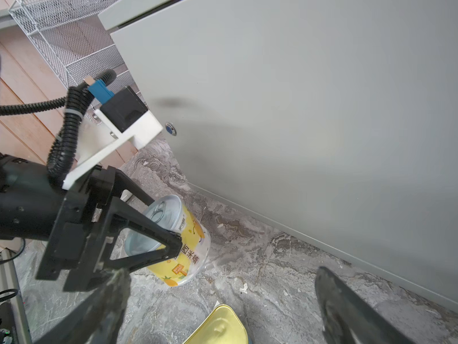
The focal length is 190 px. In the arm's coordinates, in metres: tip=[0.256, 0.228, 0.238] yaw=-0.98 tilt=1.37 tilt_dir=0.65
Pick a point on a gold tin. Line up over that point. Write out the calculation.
Gold tin: at (218, 326)
Where the gripper would land: below the picture
Error right in the picture ≈ -0.056 m
Error up in the picture ≈ 0.027 m
Picture right, in the arm's axes = (cos(yaw), sin(yaw)) = (cos(-0.98), sin(-0.98)) = (0.557, -0.830)
Picture up, in the arm's axes = (-sin(yaw), cos(yaw)) = (0.830, 0.557)
Move = error right × picture right + error up × picture up = -0.056 × (0.557, -0.830) + 0.027 × (0.830, 0.557) = (-0.009, 0.062) m
New position = tip + move = (0.256, 0.228) + (-0.009, 0.062) = (0.247, 0.290) m
Length of the move = √((-0.009)² + 0.062²) = 0.063 m
Already lined up (within 0.02 m)? 0.063 ≥ 0.02, so no
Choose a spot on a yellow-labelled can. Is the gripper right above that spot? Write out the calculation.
Yellow-labelled can: at (193, 241)
Where the gripper would land: below the picture
Error right in the picture ≈ -0.053 m
Error up in the picture ≈ 0.074 m
Picture right, in the arm's axes = (cos(yaw), sin(yaw)) = (cos(-0.98), sin(-0.98)) = (0.557, -0.830)
Picture up, in the arm's axes = (-sin(yaw), cos(yaw)) = (0.830, 0.557)
Move = error right × picture right + error up × picture up = -0.053 × (0.557, -0.830) + 0.074 × (0.830, 0.557) = (0.032, 0.085) m
New position = tip + move = (0.256, 0.228) + (0.032, 0.085) = (0.288, 0.313) m
Length of the move = √(0.032² + 0.085²) = 0.091 m
Lined up (within 0.02 m)? 0.091 ≥ 0.02, so no
